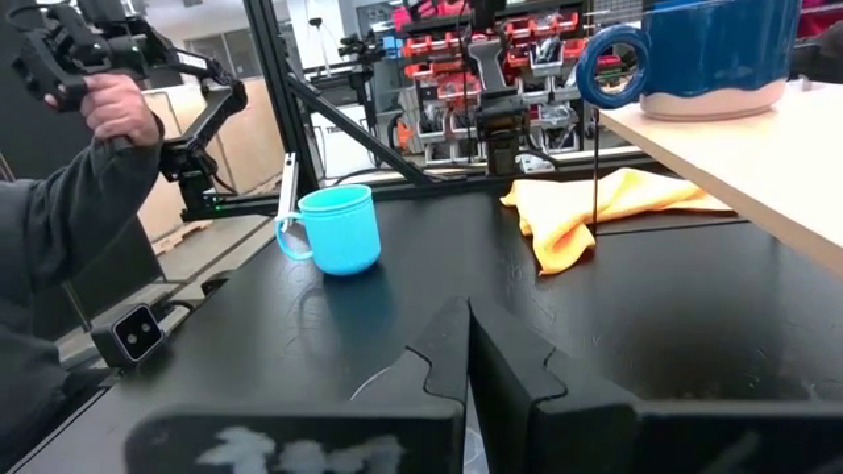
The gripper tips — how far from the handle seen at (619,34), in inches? 13.4 inches
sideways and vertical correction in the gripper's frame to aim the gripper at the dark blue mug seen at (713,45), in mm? right 205 millimeters, then up 80 millimeters
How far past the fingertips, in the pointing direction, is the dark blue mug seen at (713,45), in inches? 9.9 inches
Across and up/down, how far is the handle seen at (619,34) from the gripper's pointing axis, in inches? right 6.0 inches, then up 3.5 inches
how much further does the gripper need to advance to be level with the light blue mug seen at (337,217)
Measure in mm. 360 millimeters
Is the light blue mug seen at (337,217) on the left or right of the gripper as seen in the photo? left
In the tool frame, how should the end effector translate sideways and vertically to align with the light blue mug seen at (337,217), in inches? left 4.2 inches, then down 3.6 inches
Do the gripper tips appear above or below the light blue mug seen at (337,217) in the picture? below
